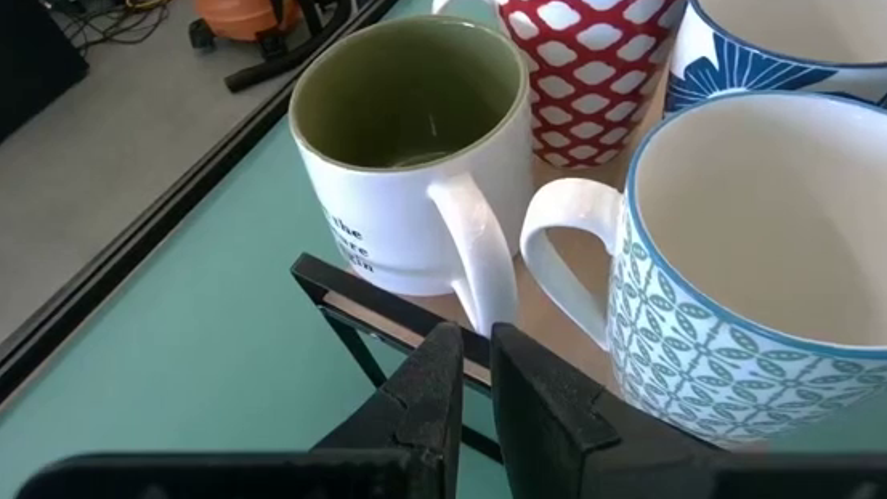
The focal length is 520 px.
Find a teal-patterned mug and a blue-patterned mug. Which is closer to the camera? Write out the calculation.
Teal-patterned mug: pixel (767, 231), depth ≈ 16.4 cm
Blue-patterned mug: pixel (799, 24), depth ≈ 19.1 cm
Depths: 16.4 < 19.1
Closer to the camera: teal-patterned mug
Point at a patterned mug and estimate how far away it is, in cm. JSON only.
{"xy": [589, 13], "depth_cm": 19.2}
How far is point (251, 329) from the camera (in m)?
0.428
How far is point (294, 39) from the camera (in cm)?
214.6
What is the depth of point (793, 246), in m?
0.163
